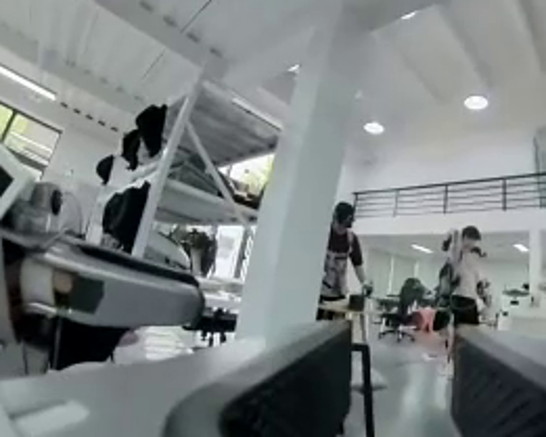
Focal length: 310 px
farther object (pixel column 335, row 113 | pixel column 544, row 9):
pixel column 544, row 9
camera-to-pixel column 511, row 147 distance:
4.76 m
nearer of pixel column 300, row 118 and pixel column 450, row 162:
pixel column 300, row 118
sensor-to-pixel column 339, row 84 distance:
1.48 m
